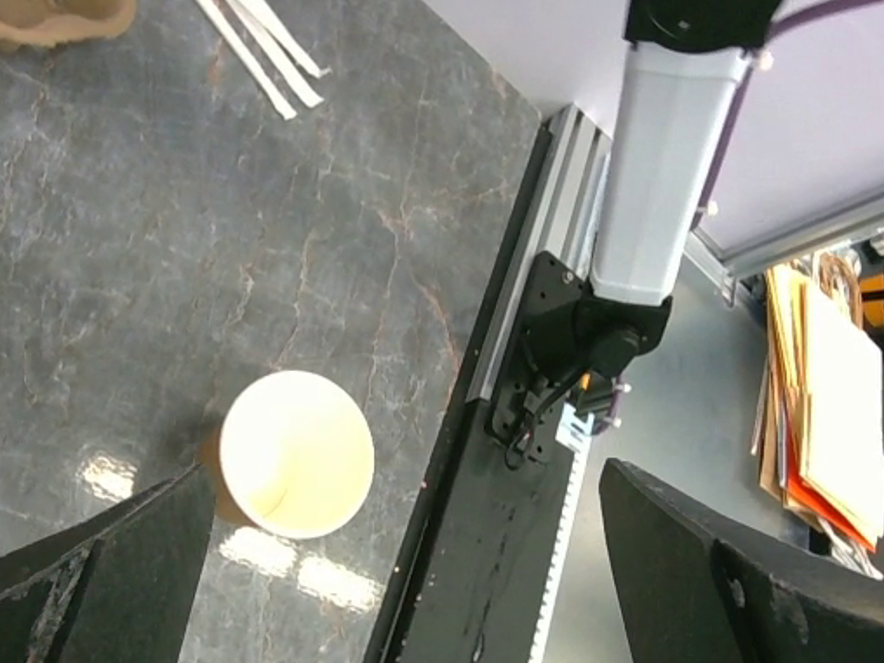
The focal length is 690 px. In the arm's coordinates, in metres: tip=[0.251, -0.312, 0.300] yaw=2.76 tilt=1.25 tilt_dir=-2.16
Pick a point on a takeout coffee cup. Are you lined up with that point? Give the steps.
Takeout coffee cup: pixel (296, 456)
Where the gripper would land if lowered vertically: (130, 559)
Offset right in the image ≈ 0.091 m
Offset up in the image ≈ 0.067 m
Image right, in the arm's axes = (cos(yaw), sin(yaw)) = (cos(2.76), sin(2.76)) = (-0.928, 0.372)
Image up, in the arm's axes = (-sin(yaw), cos(yaw)) = (-0.372, -0.928)
Move = offset right × image right + offset up × image up = 0.091 × (-0.928, 0.372) + 0.067 × (-0.372, -0.928) = (-0.109, -0.028) m
Target = tip + move = (0.251, -0.312) + (-0.109, -0.028) = (0.142, -0.340) m
Length of the move = √((-0.109)² + (-0.028)²) = 0.113 m
Lined up (within 0.02 m)? 0.113 ≥ 0.02, so no
